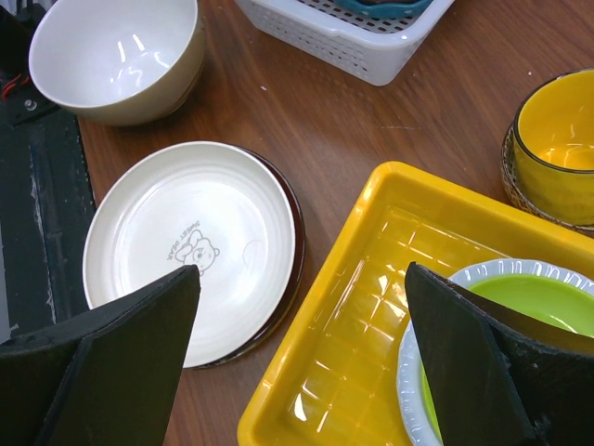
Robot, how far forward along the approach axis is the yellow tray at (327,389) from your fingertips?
roughly 1.0 centimeters
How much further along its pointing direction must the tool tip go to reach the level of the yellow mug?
roughly 16.5 centimeters
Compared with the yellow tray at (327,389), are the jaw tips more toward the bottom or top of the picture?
top
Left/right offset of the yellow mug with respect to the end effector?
19.8 centimeters to the right
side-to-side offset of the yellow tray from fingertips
2.1 centimeters to the right
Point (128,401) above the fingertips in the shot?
no
